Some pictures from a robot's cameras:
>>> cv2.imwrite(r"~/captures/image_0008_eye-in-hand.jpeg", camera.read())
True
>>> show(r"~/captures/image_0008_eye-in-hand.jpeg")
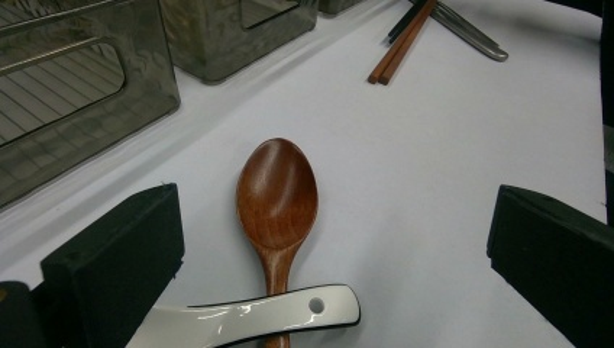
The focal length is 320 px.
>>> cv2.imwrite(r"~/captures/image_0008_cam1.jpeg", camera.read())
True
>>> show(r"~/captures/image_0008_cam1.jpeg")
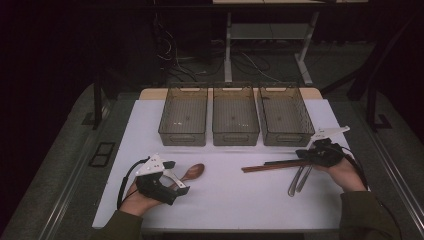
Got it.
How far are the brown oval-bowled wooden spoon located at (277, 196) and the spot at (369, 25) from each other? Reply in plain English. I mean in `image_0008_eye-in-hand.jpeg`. I'd say 264 mm.
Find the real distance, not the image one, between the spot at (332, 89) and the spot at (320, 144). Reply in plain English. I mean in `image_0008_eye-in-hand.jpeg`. It comes to 66 mm.
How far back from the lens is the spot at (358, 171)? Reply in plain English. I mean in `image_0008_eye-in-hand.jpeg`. Depth: 198 mm.
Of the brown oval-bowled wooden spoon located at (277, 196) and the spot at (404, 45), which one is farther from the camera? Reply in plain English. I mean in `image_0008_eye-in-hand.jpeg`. The spot at (404, 45) lies farther out.
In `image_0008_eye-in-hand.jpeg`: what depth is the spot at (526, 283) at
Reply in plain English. It's 75 mm away.
